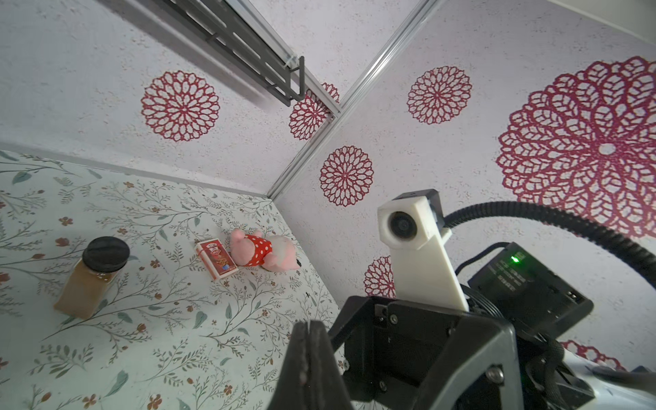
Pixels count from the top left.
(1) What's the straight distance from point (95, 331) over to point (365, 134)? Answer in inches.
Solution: 31.2 in.
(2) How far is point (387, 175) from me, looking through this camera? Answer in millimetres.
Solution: 752 mm.
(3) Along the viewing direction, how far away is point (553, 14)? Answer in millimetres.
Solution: 563 mm.
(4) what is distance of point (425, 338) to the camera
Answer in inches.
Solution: 5.9 in.
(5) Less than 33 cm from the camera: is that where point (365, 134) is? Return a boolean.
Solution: False
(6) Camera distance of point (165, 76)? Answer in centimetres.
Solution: 48.2 cm.
